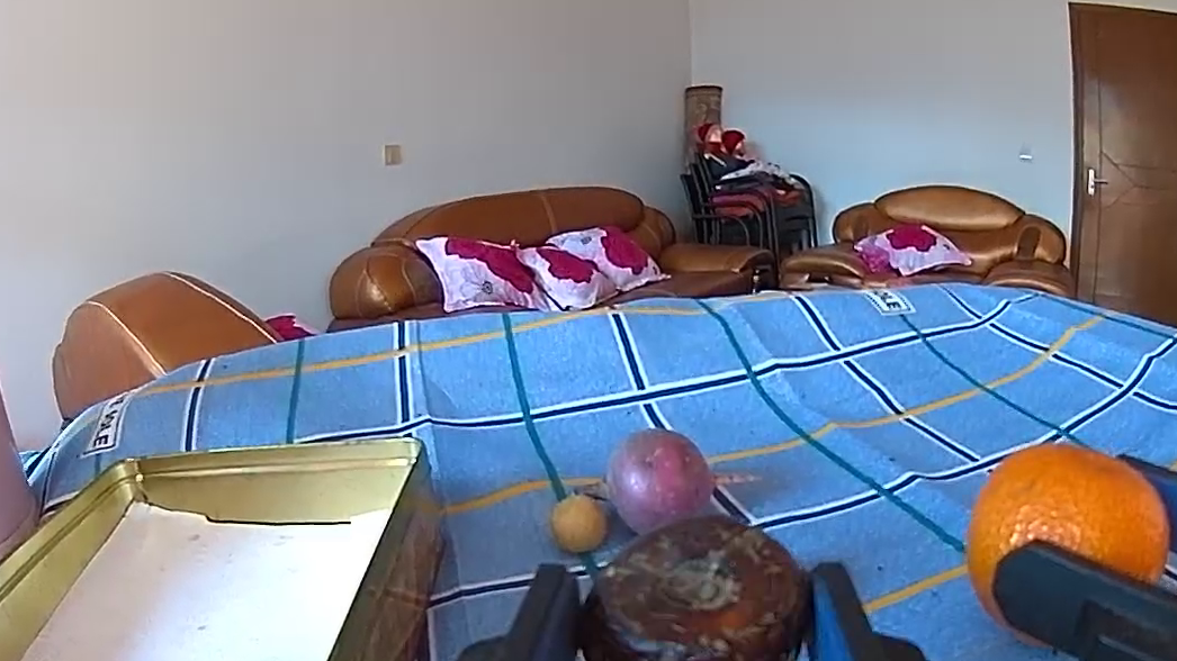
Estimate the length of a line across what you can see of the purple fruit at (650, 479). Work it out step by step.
Actual size ≈ 4.6 cm
Edges: (609, 492), (707, 463)
Size in pixels = √((707 - 609)² + (492 - 463)²) = 102 px
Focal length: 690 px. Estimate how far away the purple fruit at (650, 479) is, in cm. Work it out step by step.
Distance from the camera = focal length × actual size / size in pixels = 690 × 4.6 / 102 = 31.1 cm
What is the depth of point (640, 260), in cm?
315.8
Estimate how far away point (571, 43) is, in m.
3.421
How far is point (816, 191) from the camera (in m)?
4.275
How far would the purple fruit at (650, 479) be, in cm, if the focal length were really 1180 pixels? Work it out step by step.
Distance from the camera = focal length × actual size / size in pixels = 1180 × 4.6 / 102 = 53.2 cm
